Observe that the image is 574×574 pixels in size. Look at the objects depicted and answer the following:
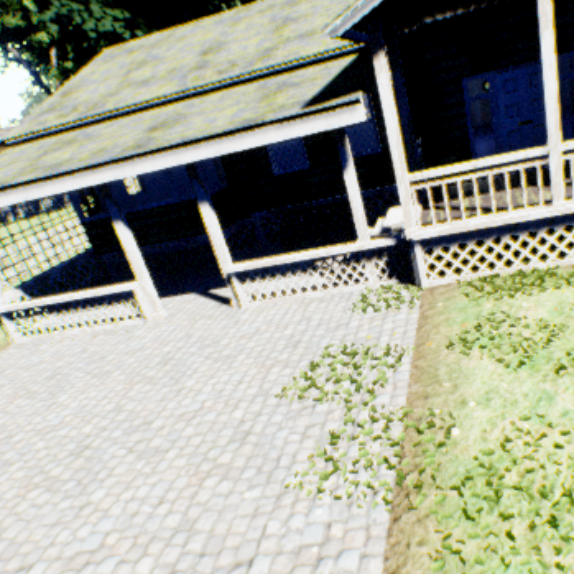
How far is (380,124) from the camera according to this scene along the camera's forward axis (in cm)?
1361

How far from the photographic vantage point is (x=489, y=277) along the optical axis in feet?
30.3

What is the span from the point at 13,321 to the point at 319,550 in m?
11.3

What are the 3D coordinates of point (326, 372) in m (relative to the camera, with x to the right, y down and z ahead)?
(0.62, 1.29, 7.72)

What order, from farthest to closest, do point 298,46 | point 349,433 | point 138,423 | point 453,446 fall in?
point 298,46
point 138,423
point 349,433
point 453,446

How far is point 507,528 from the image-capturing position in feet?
13.5

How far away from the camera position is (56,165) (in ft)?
37.7

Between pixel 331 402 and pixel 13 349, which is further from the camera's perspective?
pixel 13 349

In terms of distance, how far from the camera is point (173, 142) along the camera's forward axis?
10.0 metres

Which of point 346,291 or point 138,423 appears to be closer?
point 138,423

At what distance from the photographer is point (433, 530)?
440 cm

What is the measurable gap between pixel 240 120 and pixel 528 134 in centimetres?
652

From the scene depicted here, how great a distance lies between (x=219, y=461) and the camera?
6408 mm

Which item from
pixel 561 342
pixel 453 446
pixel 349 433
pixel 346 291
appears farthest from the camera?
pixel 346 291

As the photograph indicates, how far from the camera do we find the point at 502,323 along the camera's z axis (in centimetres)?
755

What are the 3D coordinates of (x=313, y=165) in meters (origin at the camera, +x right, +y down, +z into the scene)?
(0.81, -3.23, 14.52)

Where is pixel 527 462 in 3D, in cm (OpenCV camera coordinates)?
(237, 173, 478)

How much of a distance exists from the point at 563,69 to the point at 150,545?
2238 centimetres

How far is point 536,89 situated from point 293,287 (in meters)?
6.86

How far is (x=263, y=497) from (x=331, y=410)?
5.19 feet

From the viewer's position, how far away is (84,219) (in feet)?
52.2

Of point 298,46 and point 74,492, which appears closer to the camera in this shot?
point 74,492

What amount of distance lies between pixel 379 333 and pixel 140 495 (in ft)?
13.9
